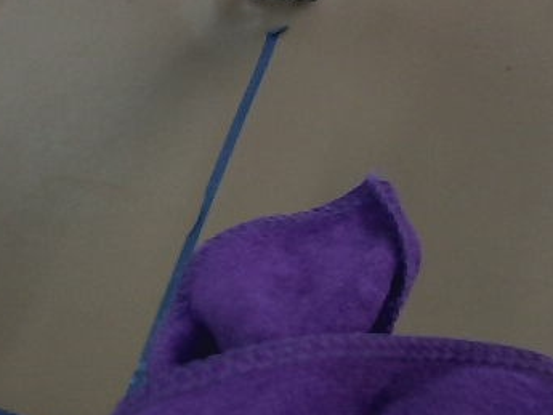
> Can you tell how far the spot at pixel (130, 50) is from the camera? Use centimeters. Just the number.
64.9
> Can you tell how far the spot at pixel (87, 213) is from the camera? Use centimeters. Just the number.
57.7
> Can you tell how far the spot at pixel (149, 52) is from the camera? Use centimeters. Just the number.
64.0
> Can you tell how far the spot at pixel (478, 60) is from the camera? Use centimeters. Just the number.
52.0
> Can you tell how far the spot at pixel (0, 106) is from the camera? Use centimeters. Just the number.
67.4
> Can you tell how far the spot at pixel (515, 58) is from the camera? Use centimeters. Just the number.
51.0
